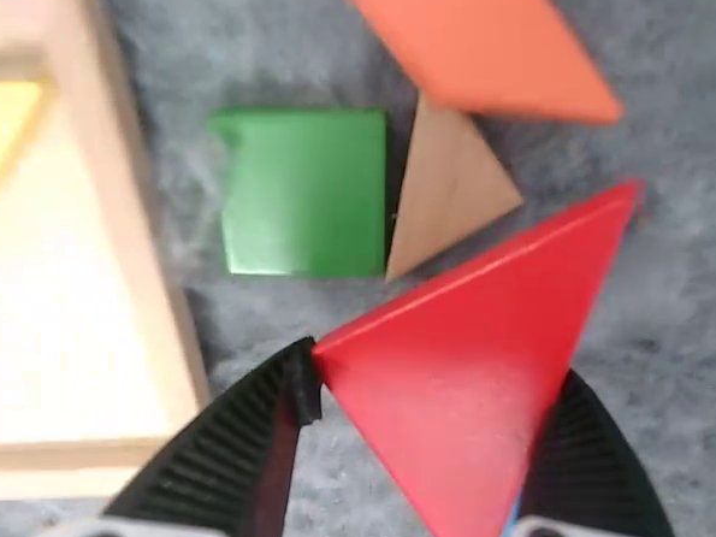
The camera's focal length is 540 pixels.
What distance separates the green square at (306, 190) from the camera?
0.112 meters.
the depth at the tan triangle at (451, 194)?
0.113 meters.
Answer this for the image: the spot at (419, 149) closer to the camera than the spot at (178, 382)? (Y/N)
Y.
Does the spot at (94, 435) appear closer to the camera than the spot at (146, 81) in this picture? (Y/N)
N.
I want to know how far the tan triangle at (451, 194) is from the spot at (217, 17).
0.057 meters.
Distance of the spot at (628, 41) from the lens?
0.101 meters.
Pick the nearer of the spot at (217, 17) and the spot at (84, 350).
The spot at (217, 17).
